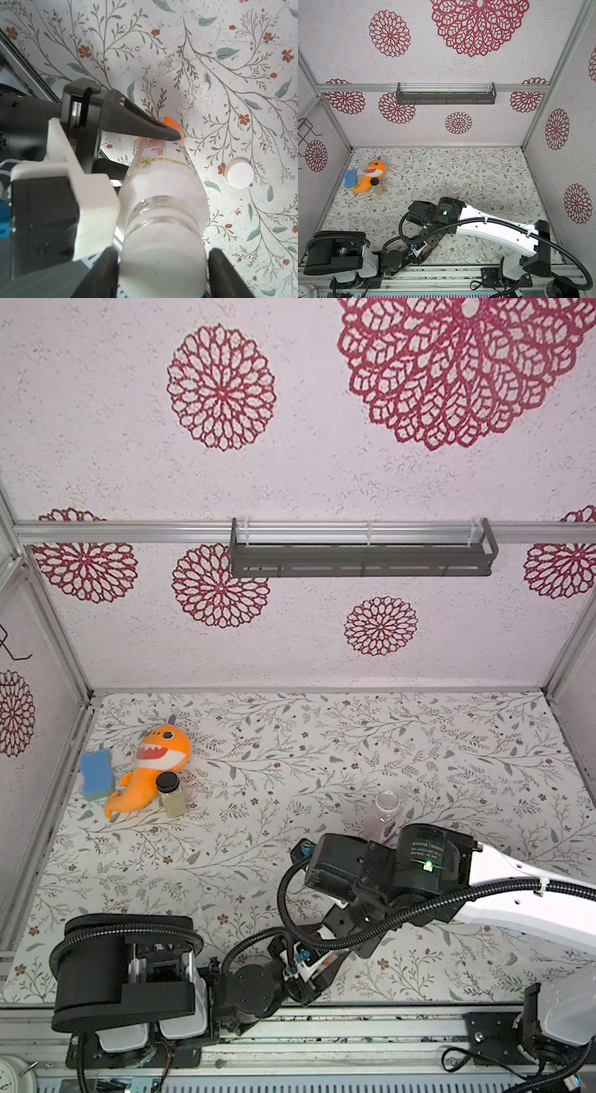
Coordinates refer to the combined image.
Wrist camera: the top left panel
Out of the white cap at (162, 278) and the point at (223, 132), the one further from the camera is the point at (223, 132).
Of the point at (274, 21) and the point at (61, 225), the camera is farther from the point at (274, 21).
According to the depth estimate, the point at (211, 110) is 274 millimeters from the camera.
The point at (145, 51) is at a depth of 264 millimeters.
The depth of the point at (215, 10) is 250 millimeters.
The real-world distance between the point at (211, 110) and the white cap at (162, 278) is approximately 229 millimeters.
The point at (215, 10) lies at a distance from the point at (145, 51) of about 103 millimeters.
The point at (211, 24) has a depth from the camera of 253 millimeters.
